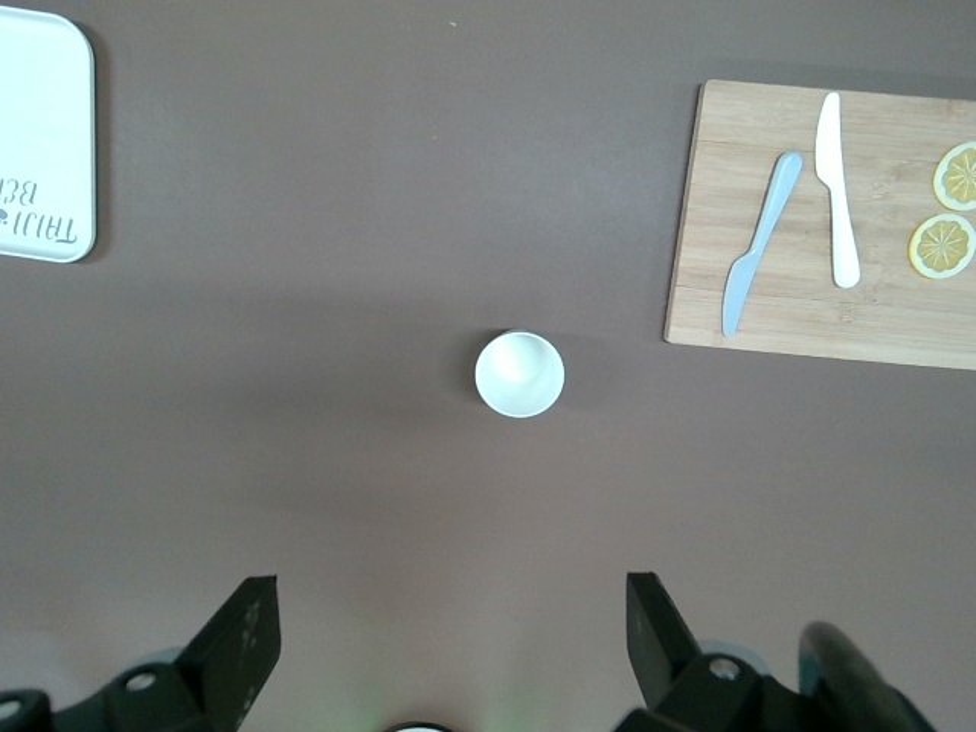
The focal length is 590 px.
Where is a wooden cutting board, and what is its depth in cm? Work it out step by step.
Pixel: (824, 229)
Edges: (818, 356), (840, 93)
Span in pixels = sqrt((840 - 818)^2 + (356 - 93)^2) = 264 px
Actual span ≈ 23.9 cm
Depth = focal length * actual span / span in pixels = 590 * 23.9 / 264 = 53.4 cm
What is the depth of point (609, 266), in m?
0.568
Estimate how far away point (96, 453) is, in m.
0.621
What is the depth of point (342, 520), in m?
0.630
